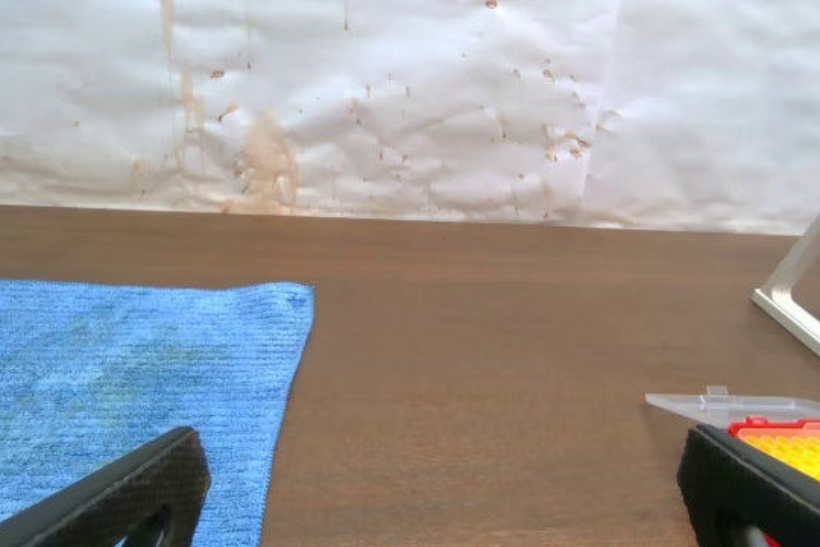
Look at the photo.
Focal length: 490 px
Along the gripper's pointing direction, how far is the fingertip plane from the blue cloth at x=96, y=365, in centimetres? Number only.
Answer:
18.5
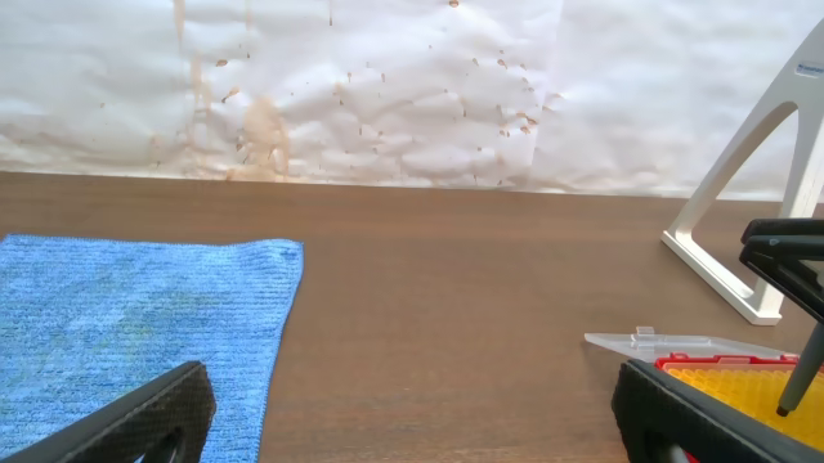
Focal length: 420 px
Along the gripper's pointing direction, how far is the fingertip plane from the blue cloth at x=119, y=309, in centimetres? Number only.
Answer:
18.6
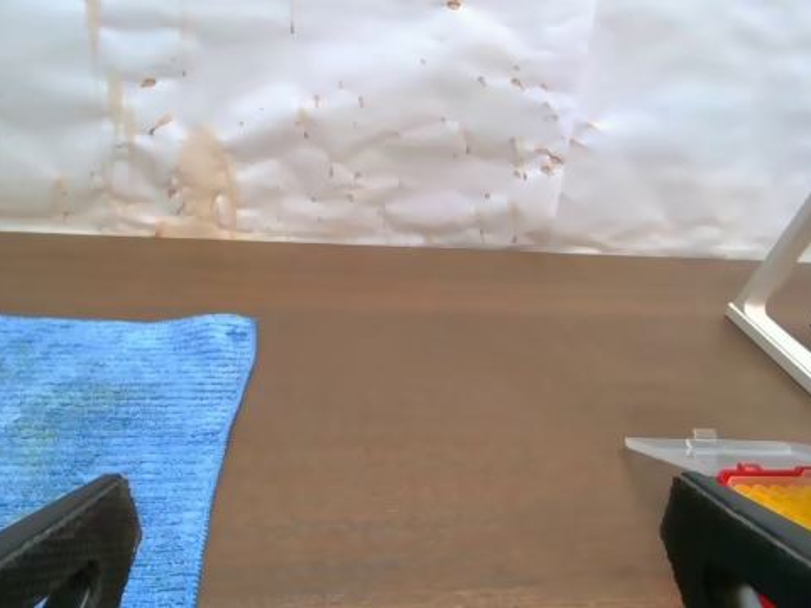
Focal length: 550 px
Along the gripper's pointing direction, how far is the fingertip plane from the blue cloth at x=14, y=406, in centimetres? Number only.
Answer:
18.6
